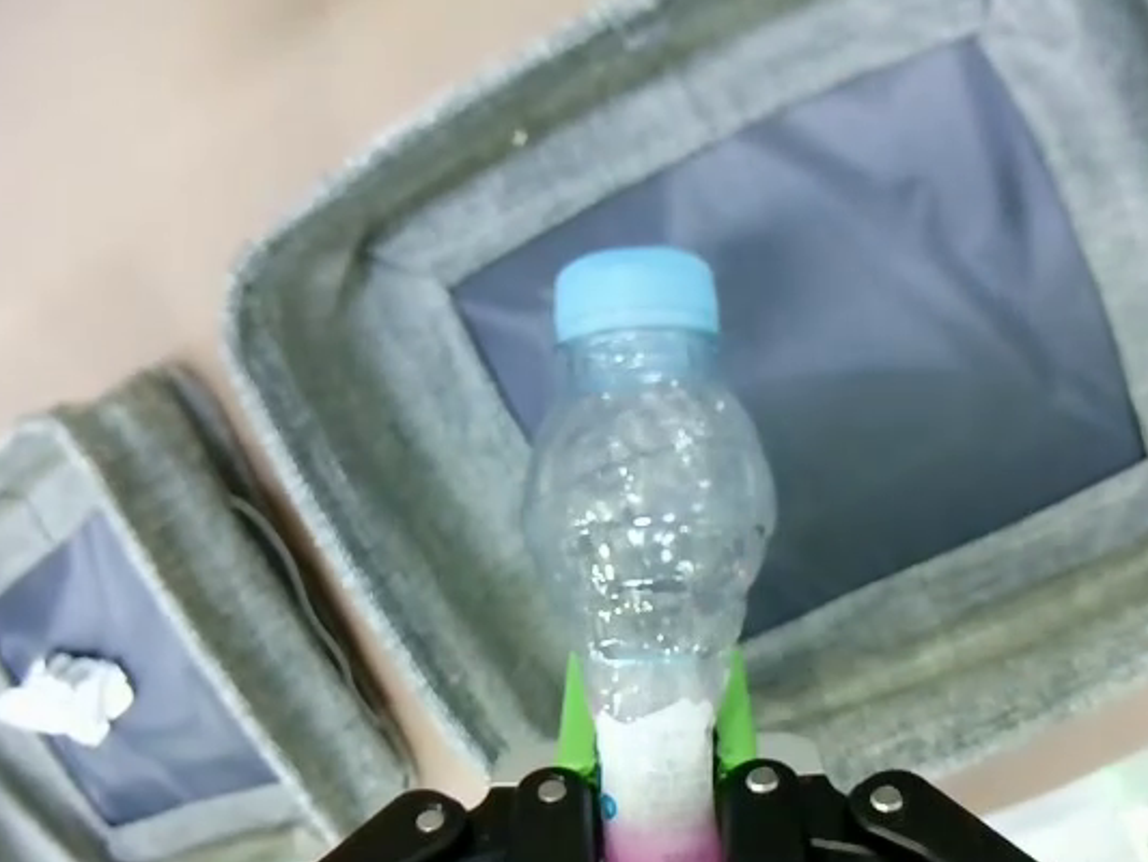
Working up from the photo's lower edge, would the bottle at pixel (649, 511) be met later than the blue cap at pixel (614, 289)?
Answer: no
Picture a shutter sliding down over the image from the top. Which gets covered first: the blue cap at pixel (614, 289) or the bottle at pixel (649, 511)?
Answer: the blue cap
